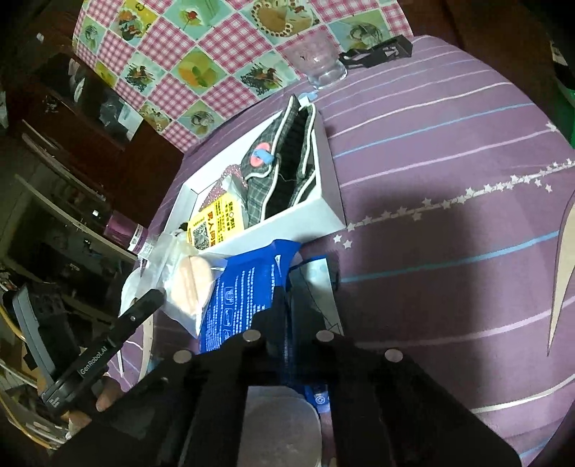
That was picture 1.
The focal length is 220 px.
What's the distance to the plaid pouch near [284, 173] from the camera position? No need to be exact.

Along the camera's viewing axis, the plaid pouch near [284, 173] is 17cm out.

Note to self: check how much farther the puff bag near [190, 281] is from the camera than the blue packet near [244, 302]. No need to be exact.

Taking the blue packet near [244, 302] as the reference, the puff bag near [190, 281] is farther away by 4cm.

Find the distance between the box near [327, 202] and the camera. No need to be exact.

The range from the camera to the box near [327, 202] is 14cm.

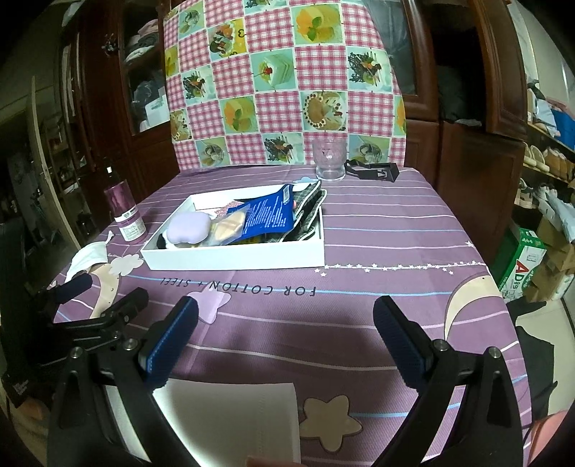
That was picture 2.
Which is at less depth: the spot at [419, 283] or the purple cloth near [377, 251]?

Of the two, the spot at [419, 283] and the purple cloth near [377, 251], the one nearest the camera is the spot at [419, 283].

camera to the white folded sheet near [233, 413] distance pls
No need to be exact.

The image puts the white folded sheet near [233, 413] at a depth of 10cm.

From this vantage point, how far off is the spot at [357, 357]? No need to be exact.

Looking through the camera, the spot at [357, 357] is about 16cm away.

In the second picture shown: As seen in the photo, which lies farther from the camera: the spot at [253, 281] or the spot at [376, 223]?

Of the pair the spot at [253, 281] and the spot at [376, 223], the one farther out is the spot at [376, 223].

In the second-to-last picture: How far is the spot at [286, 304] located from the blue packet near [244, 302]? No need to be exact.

Going straight from the spot at [286, 304] to the blue packet near [244, 302] covers 5cm.

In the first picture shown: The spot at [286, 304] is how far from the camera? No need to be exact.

The spot at [286, 304] is at a depth of 11cm.

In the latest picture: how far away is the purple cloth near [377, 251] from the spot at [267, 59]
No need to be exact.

From the spot at [267, 59] to the purple cloth near [377, 251] it is 52cm.

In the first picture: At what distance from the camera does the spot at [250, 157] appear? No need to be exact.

From where the picture was taken, the spot at [250, 157] is about 21cm away.

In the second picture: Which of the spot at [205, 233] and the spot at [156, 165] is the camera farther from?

Of the spot at [205, 233] and the spot at [156, 165], the more remote from the camera is the spot at [156, 165].

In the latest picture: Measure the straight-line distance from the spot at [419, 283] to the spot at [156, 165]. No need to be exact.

The spot at [419, 283] and the spot at [156, 165] sit about 98cm from each other.

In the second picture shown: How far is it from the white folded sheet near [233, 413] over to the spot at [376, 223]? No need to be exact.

The distance separating the white folded sheet near [233, 413] and the spot at [376, 223] is roughly 32cm.

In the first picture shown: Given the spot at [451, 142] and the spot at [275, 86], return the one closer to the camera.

Of the spot at [451, 142] and the spot at [275, 86], the one in front from the camera's view is the spot at [451, 142].

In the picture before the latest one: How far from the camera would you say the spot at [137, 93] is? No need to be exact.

The depth at the spot at [137, 93] is 43cm.

